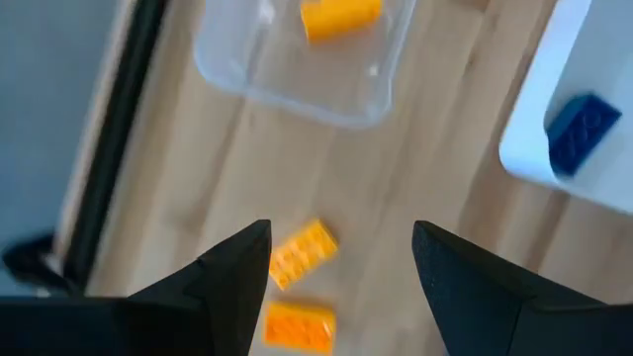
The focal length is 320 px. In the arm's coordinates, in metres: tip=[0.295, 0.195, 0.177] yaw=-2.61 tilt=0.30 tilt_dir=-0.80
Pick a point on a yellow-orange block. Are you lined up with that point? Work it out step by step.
Yellow-orange block: pixel (300, 325)
Where the gripper would land: (345, 189)
Gap right in the image ≈ -0.041 m
Gap up in the image ≈ -0.125 m
Image right, in the arm's axes = (cos(yaw), sin(yaw)) = (cos(-2.61), sin(-2.61)) = (-0.862, -0.507)
Image up, in the arm's axes = (-sin(yaw), cos(yaw)) = (0.507, -0.862)
Move = gap right · image right + gap up · image up = -0.041 · (-0.862, -0.507) + (-0.125) · (0.507, -0.862) = (-0.028, 0.129) m
New position = tip + move = (0.295, 0.195) + (-0.028, 0.129) = (0.267, 0.324) m
Length of the move = √((-0.028)² + 0.129²) = 0.132 m
Lined up (within 0.02 m)? 0.132 ≥ 0.02, so no
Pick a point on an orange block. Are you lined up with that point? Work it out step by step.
Orange block: pixel (330, 16)
Where the gripper would land: (345, 189)
Gap right in the image ≈ -0.011 m
Gap up in the image ≈ 0.142 m
Image right, in the arm's axes = (cos(yaw), sin(yaw)) = (cos(-2.61), sin(-2.61)) = (-0.862, -0.507)
Image up, in the arm's axes = (-sin(yaw), cos(yaw)) = (0.507, -0.862)
Move = gap right · image right + gap up · image up = -0.011 · (-0.862, -0.507) + 0.142 · (0.507, -0.862) = (0.081, -0.117) m
New position = tip + move = (0.295, 0.195) + (0.081, -0.117) = (0.376, 0.078) m
Length of the move = √(0.081² + (-0.117)²) = 0.142 m
Lined up (within 0.02 m)? 0.142 ≥ 0.02, so no
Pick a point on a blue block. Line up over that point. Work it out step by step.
Blue block: pixel (586, 120)
Where the gripper would land: (345, 189)
Gap right in the image ≈ 0.197 m
Gap up in the image ≈ 0.059 m
Image right, in the arm's axes = (cos(yaw), sin(yaw)) = (cos(-2.61), sin(-2.61)) = (-0.862, -0.507)
Image up, in the arm's axes = (-sin(yaw), cos(yaw)) = (0.507, -0.862)
Move = gap right · image right + gap up · image up = 0.197 · (-0.862, -0.507) + 0.059 · (0.507, -0.862) = (-0.140, -0.151) m
New position = tip + move = (0.295, 0.195) + (-0.140, -0.151) = (0.155, 0.044) m
Length of the move = √((-0.140)² + (-0.151)²) = 0.206 m
Lined up before the move (within 0.02 m)? 0.206 ≥ 0.02, so no
